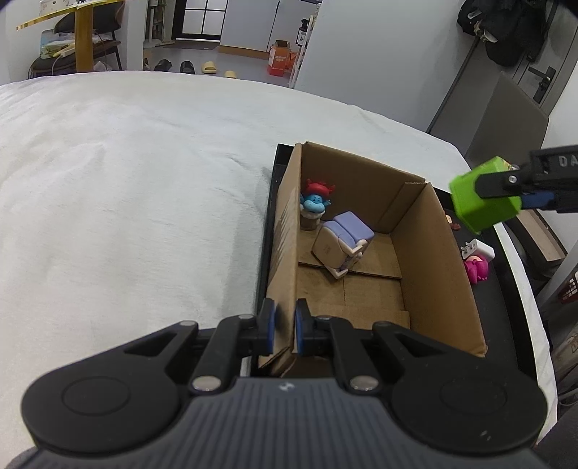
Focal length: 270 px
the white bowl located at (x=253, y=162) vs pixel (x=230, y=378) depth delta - No white bowl in view.
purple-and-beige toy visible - Yes.
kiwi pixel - Not in the image.
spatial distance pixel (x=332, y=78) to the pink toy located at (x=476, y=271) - 1.58 m.
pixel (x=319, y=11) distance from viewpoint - 1.15 m.
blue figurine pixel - (x=315, y=204)
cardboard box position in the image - (x=438, y=260)
